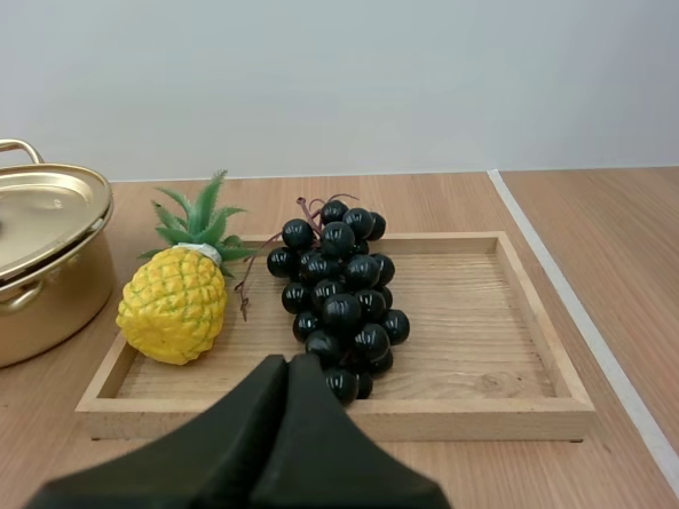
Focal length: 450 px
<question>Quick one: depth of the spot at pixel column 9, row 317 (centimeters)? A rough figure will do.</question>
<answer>25</answer>
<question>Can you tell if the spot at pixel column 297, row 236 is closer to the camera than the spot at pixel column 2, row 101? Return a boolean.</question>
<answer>true</answer>
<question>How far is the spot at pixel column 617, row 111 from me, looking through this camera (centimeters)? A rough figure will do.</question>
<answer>44</answer>
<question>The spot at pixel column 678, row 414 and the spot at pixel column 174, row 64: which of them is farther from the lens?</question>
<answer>spot at pixel column 174, row 64</answer>
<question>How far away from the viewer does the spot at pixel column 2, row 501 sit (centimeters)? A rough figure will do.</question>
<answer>22</answer>
